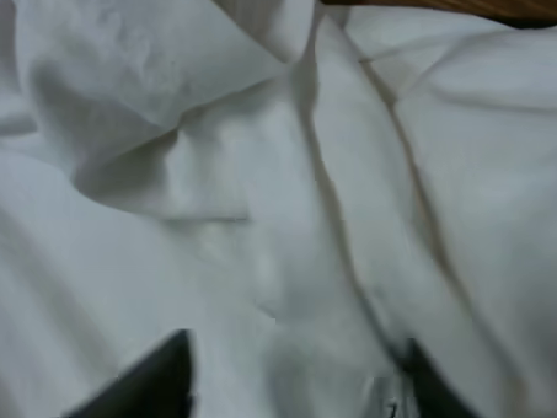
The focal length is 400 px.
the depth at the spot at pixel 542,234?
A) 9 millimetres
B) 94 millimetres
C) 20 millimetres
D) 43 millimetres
B
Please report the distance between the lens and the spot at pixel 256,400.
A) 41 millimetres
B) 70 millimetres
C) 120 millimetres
C
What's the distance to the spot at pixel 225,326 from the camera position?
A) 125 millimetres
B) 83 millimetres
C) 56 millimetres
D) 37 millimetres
A
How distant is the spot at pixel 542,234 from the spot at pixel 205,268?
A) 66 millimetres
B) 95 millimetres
B
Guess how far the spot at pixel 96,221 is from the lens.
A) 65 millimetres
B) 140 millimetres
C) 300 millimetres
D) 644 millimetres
B
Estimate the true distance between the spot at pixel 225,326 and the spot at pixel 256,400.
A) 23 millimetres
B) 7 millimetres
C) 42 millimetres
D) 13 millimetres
A
